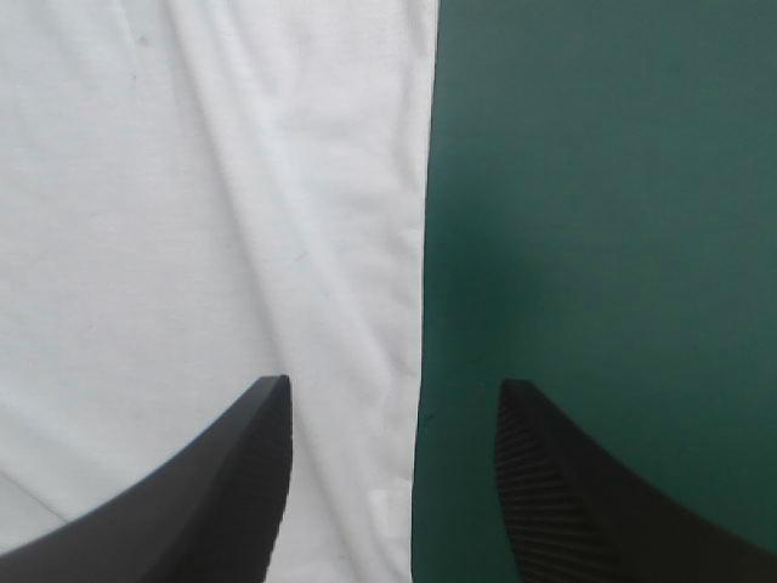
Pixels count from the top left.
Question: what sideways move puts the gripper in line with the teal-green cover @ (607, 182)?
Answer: 0.083 meters right to line up with the teal-green cover @ (607, 182).

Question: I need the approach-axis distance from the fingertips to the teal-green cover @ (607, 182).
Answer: About 0.126 meters.

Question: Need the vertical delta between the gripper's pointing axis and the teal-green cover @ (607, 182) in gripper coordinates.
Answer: Approximately 0.020 meters up.

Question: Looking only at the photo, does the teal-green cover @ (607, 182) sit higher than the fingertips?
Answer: Yes.

